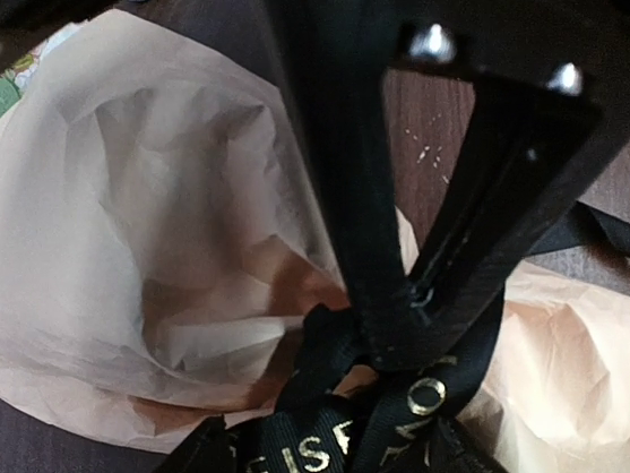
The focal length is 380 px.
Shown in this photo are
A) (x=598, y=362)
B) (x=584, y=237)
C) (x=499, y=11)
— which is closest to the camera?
(x=499, y=11)

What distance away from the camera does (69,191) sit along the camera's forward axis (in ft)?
0.373

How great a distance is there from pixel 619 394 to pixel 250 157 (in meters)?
0.141

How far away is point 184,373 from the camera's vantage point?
10.5 centimetres

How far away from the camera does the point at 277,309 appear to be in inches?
4.63

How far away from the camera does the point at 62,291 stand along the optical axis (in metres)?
0.106

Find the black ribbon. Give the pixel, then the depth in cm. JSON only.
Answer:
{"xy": [293, 462], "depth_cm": 8.5}

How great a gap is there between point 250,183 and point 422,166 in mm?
104

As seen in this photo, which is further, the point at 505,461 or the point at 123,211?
the point at 123,211

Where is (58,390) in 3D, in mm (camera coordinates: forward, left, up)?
(158, 136, -80)

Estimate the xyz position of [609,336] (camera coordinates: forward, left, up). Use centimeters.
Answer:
(8.9, -8.9, -3.0)

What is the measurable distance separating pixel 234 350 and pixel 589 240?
0.554 feet

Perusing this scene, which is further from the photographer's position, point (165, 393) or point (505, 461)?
point (165, 393)

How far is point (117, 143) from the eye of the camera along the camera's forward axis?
11.8 cm

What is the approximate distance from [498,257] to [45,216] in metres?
0.139

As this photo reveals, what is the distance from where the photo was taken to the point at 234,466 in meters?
0.085

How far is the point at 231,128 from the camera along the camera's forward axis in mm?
123

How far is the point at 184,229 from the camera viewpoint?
118 mm
